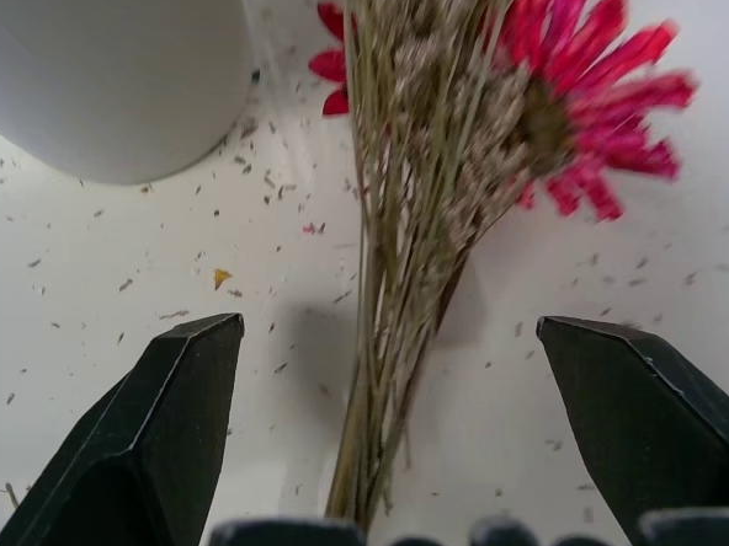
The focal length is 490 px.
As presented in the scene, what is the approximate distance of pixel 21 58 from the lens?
3.38 inches

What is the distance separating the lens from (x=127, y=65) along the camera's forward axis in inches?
3.77

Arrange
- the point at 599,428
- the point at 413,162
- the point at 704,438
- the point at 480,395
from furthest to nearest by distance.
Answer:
the point at 480,395 → the point at 413,162 → the point at 599,428 → the point at 704,438

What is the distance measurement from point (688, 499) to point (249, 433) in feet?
0.31

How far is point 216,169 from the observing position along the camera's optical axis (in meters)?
0.14

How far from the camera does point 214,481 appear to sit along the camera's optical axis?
0.268ft

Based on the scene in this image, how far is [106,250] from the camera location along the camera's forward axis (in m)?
0.14

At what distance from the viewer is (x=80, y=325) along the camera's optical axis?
0.13 metres

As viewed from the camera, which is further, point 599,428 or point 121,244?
point 121,244

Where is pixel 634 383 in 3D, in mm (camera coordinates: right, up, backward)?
(41, -17, -74)

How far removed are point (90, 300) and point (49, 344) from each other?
0.02 m

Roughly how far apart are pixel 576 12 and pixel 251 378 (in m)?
0.11

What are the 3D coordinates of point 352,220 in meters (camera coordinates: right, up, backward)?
(-0.003, 0.015, -0.141)

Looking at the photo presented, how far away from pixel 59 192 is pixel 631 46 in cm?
15.1

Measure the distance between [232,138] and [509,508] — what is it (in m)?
0.13

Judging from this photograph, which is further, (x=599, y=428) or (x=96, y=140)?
(x=96, y=140)

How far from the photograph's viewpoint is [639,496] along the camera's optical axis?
74 millimetres

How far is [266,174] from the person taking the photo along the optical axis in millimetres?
143

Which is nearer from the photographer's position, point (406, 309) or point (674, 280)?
point (406, 309)

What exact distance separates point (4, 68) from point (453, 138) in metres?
0.09

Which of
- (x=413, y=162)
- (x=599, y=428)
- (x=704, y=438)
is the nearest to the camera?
(x=704, y=438)

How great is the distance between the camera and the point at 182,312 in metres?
0.13

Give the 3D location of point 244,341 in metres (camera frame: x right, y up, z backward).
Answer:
(-0.033, -0.019, -0.132)
